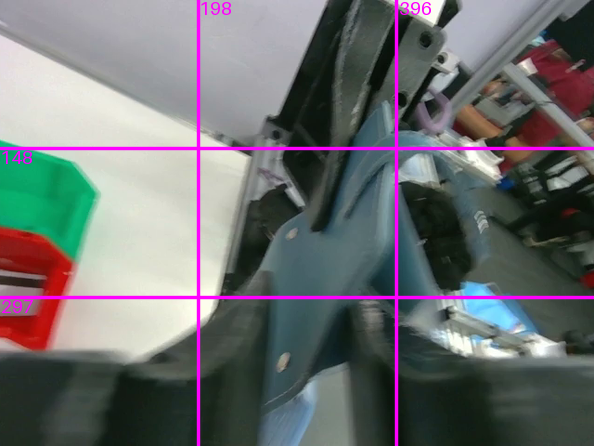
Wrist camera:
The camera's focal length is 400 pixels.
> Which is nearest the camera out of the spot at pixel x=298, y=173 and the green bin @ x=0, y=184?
The spot at pixel x=298, y=173
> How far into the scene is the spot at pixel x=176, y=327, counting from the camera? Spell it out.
Fifty-seven centimetres
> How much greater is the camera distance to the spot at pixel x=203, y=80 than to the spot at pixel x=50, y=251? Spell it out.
Thirty-five centimetres
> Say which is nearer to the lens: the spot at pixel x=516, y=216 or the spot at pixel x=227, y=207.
The spot at pixel x=227, y=207
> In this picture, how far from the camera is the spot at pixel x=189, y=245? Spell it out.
Sixty-five centimetres
